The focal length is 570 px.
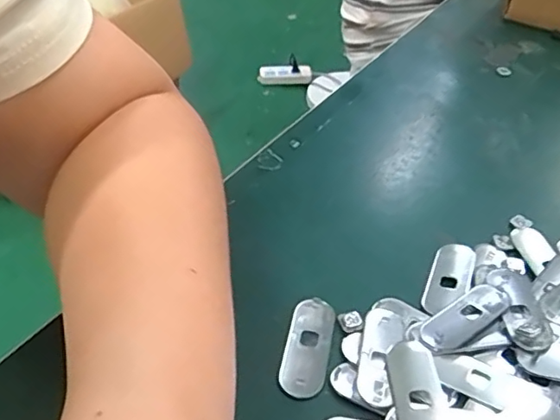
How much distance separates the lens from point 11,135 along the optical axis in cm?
24.1

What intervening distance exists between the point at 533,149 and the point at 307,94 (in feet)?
4.359

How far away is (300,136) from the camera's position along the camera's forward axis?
0.365 m

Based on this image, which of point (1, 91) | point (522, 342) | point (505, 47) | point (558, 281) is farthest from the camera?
point (505, 47)

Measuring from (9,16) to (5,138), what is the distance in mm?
56

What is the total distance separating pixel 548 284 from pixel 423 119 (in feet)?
0.516

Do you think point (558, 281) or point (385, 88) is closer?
point (558, 281)

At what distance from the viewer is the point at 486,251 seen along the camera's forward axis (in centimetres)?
28.8

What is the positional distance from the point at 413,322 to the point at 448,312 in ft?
0.059

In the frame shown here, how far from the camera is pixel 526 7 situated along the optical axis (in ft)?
1.582

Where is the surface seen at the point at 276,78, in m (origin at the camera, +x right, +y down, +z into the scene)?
(-0.008, -0.386, 1.658)

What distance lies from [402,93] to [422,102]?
0.016m

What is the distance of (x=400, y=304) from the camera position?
10.33 inches

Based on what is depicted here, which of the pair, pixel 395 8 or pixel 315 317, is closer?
pixel 315 317

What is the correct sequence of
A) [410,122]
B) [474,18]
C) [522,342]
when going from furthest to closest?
[474,18]
[410,122]
[522,342]

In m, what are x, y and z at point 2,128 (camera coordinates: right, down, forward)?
(-0.116, -0.034, 0.239)

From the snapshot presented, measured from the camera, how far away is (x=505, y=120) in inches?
15.16

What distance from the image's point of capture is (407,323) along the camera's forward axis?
253 millimetres

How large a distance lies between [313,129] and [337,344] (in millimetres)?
169

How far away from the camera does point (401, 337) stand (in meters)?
0.247

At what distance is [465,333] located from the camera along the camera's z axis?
9.74 inches

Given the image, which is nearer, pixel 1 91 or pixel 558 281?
pixel 1 91

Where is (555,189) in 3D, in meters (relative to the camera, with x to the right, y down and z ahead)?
(0.163, -0.012, 0.331)
